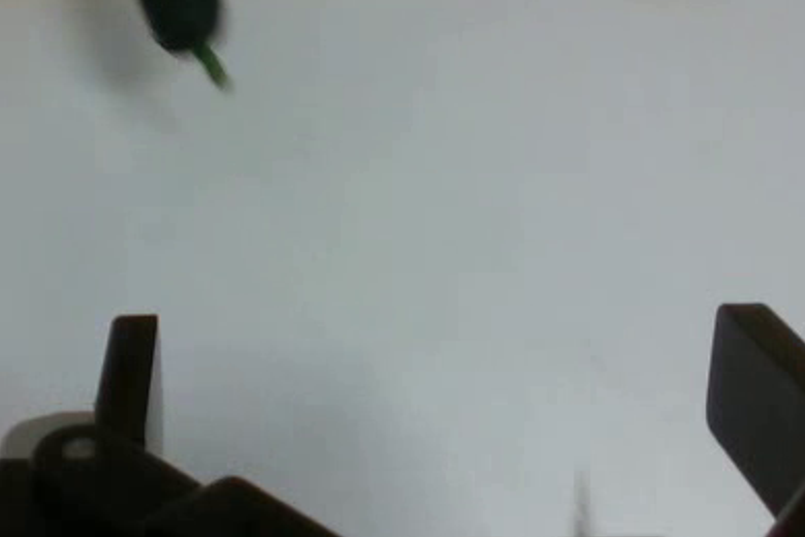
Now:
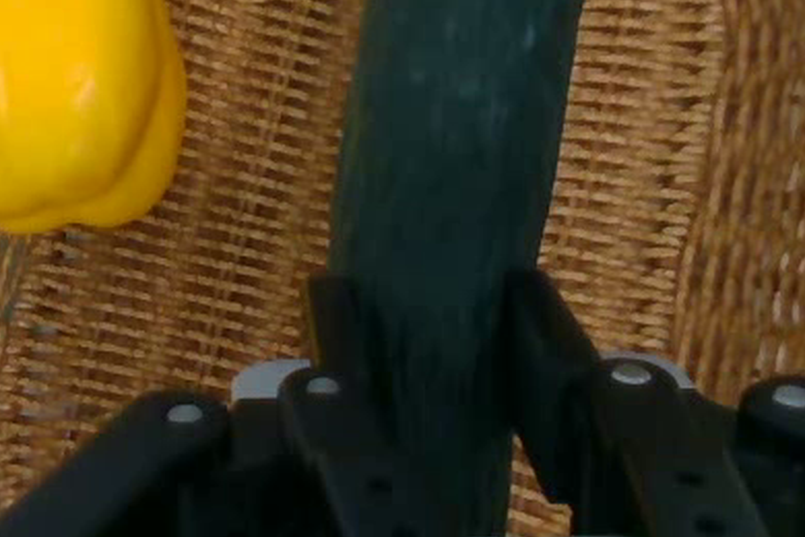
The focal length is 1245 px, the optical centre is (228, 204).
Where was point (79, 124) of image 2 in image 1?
out of view
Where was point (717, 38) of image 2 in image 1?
out of view
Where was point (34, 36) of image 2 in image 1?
out of view
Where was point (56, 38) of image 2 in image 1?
out of view
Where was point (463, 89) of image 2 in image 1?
out of view
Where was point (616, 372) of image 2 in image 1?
on the gripper
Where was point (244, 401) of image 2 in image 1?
on the gripper
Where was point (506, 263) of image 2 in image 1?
out of view
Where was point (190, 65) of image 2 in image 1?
out of view
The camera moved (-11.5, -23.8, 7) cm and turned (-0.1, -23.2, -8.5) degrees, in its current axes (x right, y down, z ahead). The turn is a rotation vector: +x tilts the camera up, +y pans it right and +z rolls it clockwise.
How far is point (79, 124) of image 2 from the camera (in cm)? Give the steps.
Match in image 1: out of view, so can't triangulate
Depth by eye ≈ 28.5 cm
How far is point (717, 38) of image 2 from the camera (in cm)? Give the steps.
Match in image 1: out of view, so can't triangulate
Depth by eye ≈ 31.0 cm
